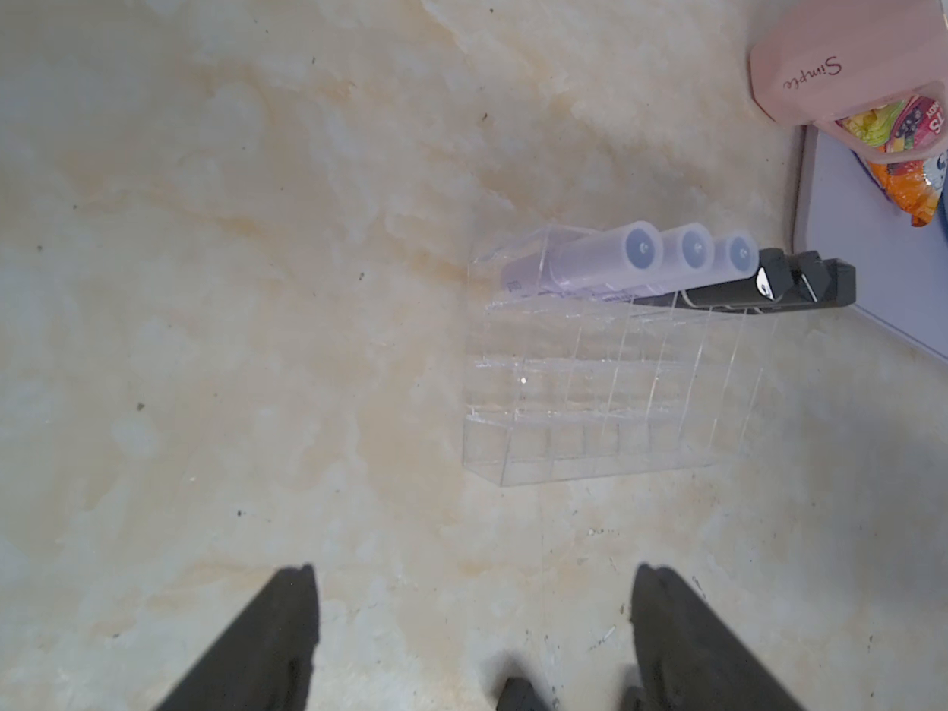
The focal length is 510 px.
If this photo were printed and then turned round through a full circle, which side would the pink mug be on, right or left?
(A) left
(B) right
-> (B)
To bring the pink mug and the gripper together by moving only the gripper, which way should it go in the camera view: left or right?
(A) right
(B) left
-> (A)
